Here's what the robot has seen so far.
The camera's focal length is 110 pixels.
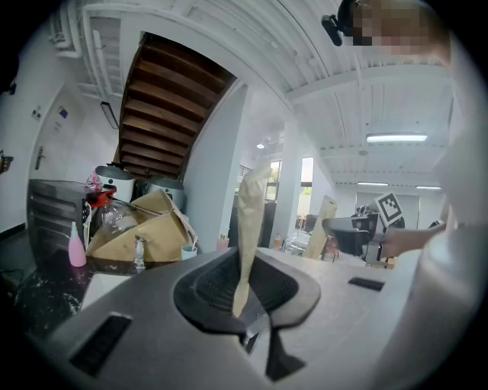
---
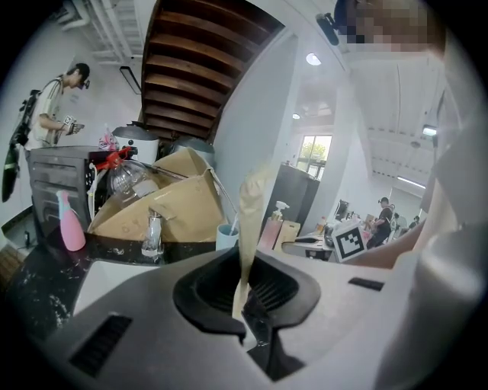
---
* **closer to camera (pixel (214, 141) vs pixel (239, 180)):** Pixel (239, 180)
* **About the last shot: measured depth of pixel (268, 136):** 0.8 metres
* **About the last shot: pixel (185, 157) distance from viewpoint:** 0.8 metres
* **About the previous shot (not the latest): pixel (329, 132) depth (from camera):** 2.1 metres
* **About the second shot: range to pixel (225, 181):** 1.5 metres
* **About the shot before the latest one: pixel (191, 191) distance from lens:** 1.9 metres
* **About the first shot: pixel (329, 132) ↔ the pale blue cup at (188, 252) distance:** 3.2 metres
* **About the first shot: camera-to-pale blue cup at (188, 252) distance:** 0.5 metres
